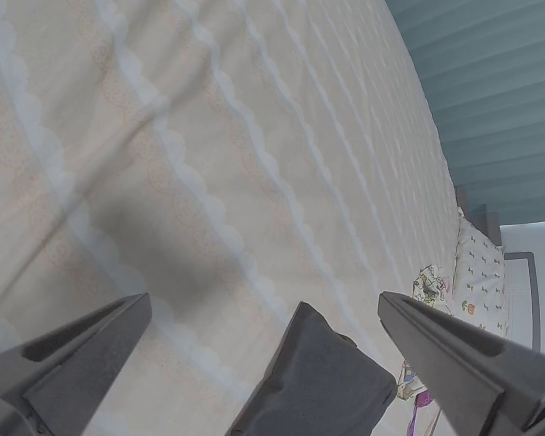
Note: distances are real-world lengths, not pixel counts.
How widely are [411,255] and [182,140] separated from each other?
0.548 metres

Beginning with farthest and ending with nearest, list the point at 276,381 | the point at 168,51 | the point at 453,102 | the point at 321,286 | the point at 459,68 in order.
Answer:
the point at 453,102, the point at 459,68, the point at 321,286, the point at 276,381, the point at 168,51

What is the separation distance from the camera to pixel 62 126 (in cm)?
10.9

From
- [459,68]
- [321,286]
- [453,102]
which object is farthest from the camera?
[453,102]

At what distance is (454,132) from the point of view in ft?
4.136

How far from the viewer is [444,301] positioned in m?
0.550

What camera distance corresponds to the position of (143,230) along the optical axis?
0.148 meters

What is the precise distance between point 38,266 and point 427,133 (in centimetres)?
108.1

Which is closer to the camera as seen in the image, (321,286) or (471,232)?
(321,286)

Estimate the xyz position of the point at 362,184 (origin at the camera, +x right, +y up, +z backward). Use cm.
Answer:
(13.7, 4.8, -36.5)

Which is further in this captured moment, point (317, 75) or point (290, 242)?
point (317, 75)

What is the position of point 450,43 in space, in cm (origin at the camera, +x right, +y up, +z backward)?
(97.4, 88.1, -94.8)

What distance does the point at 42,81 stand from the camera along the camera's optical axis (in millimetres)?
98

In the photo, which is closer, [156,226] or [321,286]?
[156,226]

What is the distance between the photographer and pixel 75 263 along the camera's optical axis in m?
0.118

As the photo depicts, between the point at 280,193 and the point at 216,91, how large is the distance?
11.0cm

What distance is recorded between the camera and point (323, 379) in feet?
0.807

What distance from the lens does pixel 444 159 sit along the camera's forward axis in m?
1.085

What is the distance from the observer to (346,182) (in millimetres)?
329

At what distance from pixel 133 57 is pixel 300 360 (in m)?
0.289

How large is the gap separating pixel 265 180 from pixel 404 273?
0.417 m

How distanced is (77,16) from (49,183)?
118mm

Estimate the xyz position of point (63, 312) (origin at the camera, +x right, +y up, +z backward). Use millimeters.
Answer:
(-115, -57, -111)
